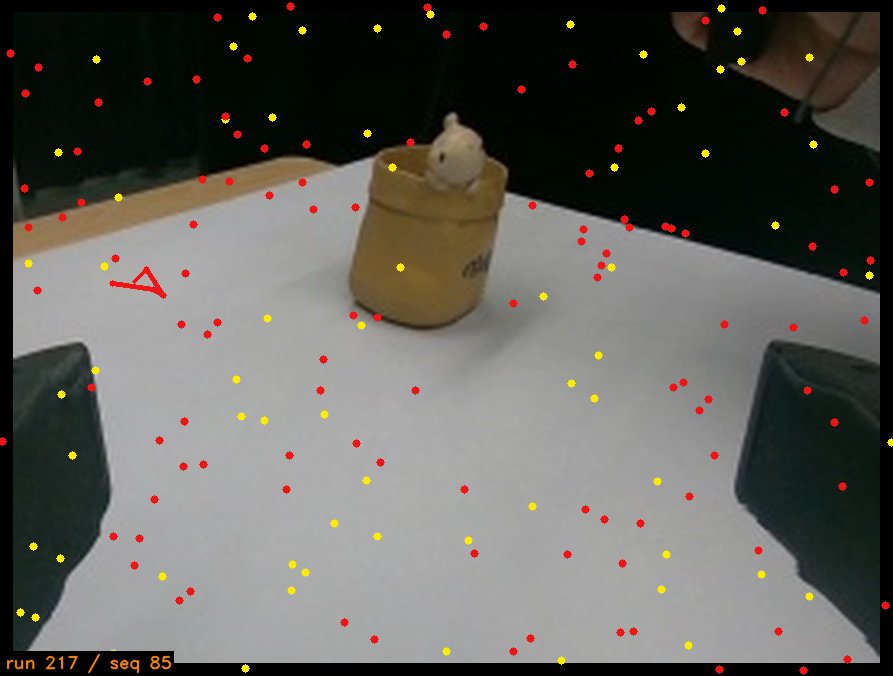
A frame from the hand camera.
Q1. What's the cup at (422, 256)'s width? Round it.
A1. 7 centimeters

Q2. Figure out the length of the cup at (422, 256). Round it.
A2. 10 centimeters

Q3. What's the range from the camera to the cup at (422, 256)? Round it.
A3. 36 centimeters

